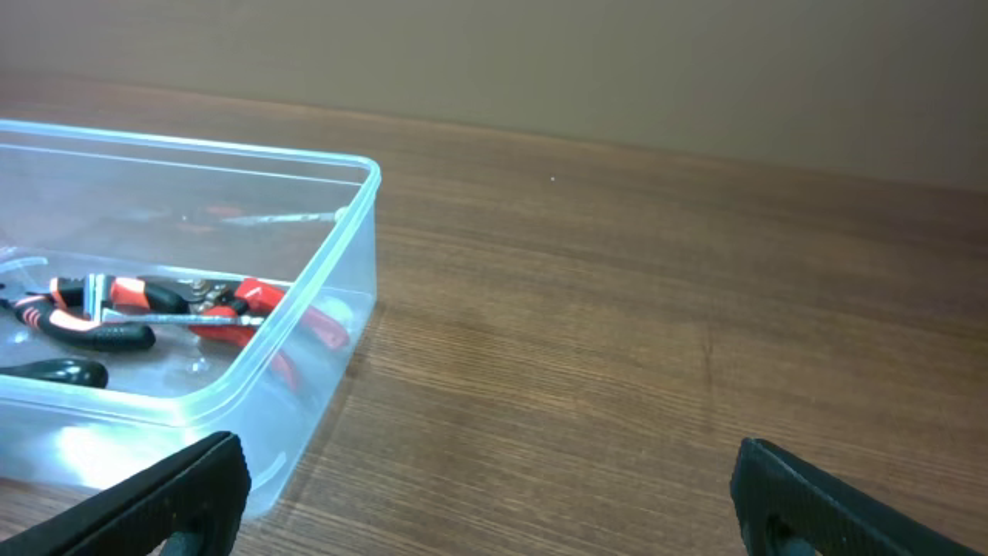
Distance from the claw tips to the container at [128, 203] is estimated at thirty-five centimetres.
